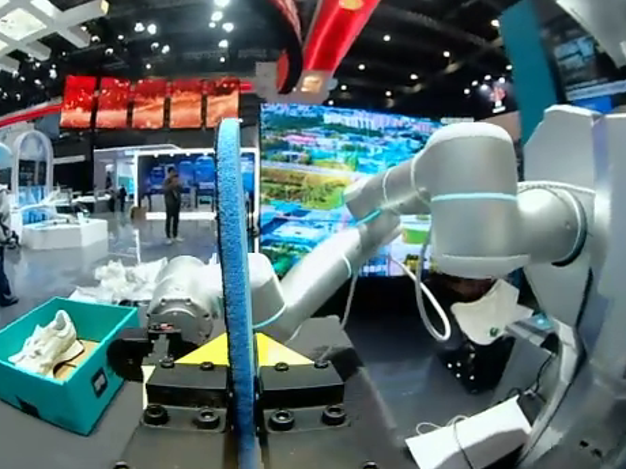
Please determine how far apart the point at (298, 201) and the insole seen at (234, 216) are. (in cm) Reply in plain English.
The distance from the point at (298, 201) to the insole seen at (234, 216) is 222 cm.
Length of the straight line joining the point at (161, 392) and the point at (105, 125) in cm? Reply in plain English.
The actual distance between the point at (161, 392) and the point at (105, 125) is close to 747 cm.
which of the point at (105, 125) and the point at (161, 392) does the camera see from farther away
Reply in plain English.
Between the point at (105, 125) and the point at (161, 392), the greater distance from the camera belongs to the point at (105, 125).
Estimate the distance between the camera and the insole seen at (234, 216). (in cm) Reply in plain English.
Measured from the camera, the insole seen at (234, 216) is 8 cm away.
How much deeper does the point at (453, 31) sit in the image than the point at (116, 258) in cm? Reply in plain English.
The point at (453, 31) sits deeper in the scene than the point at (116, 258), by 104 cm.
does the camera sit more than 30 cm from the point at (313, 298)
yes
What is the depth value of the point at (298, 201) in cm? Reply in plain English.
From the lens, the point at (298, 201) is about 229 cm away.
